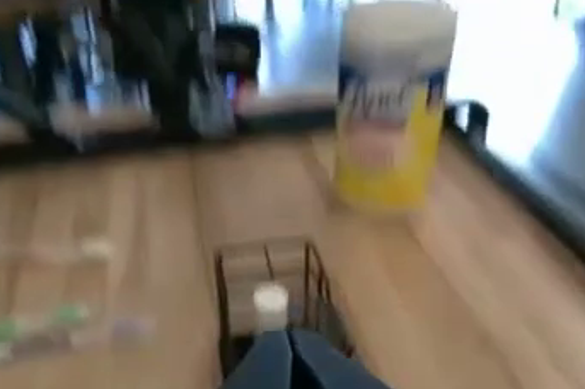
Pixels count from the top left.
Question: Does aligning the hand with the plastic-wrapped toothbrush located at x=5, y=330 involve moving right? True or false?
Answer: False.

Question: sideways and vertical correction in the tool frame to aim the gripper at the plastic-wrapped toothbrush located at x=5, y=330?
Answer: Left 22.1 centimeters, down 16.9 centimeters.

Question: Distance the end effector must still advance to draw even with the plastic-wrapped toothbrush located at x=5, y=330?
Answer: Approx. 34.1 centimeters.

